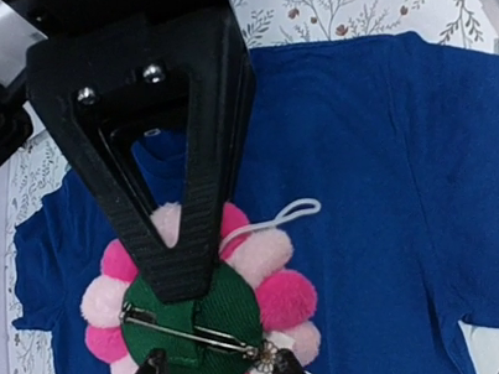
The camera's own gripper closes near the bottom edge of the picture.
(1) What advance is still needed to bring the fingertips level with the blue cloth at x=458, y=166 (mm)?
Solution: 162 mm
(2) In this wrist-cam shot, is the blue cloth right of the fingers?
Solution: yes
